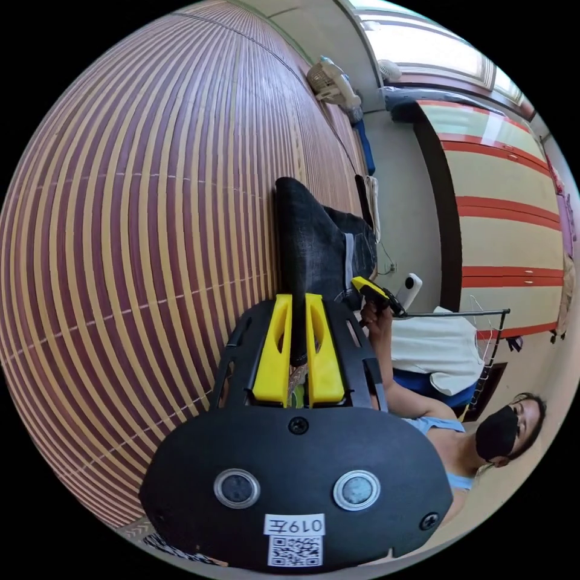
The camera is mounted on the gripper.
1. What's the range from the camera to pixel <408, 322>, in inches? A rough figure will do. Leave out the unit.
43
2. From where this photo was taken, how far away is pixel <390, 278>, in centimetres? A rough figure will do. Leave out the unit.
201
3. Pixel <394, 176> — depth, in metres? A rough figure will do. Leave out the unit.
1.63
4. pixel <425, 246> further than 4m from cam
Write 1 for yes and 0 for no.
0
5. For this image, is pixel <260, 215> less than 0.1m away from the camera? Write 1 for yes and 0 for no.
0
